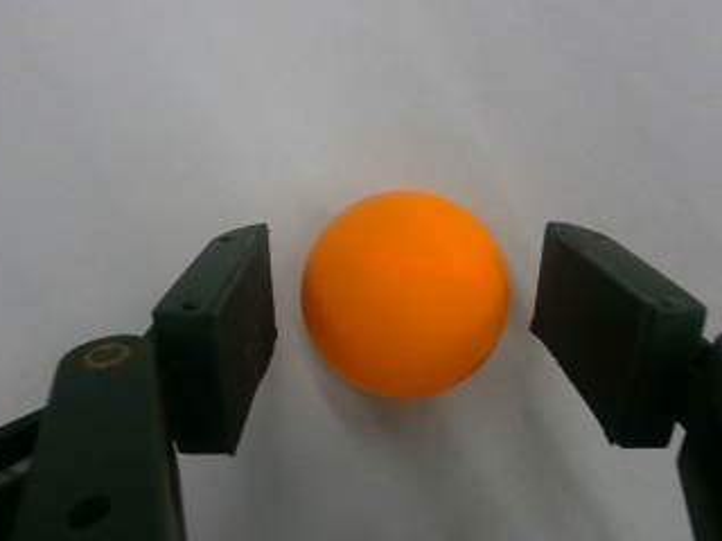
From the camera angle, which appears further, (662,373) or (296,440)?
(296,440)

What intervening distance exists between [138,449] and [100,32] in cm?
10.9

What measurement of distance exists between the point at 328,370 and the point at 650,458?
0.261 ft

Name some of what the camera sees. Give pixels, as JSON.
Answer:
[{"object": "orange ball", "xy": [407, 296]}]

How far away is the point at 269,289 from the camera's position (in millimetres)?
97

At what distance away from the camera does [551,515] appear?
0.11 meters

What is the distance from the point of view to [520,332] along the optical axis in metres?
0.12

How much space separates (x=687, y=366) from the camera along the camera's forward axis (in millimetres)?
69

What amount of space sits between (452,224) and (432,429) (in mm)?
52

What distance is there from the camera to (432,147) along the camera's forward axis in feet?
0.39

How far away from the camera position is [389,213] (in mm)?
90

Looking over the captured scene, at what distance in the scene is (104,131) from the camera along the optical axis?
0.12m

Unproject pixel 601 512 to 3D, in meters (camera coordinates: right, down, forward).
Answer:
(0.057, 0.057, 0.113)

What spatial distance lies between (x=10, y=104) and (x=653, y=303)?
142mm

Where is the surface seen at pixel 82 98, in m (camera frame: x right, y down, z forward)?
(-0.067, -0.042, 0.119)

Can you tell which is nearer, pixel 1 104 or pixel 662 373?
pixel 662 373

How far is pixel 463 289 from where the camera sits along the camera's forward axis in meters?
0.09
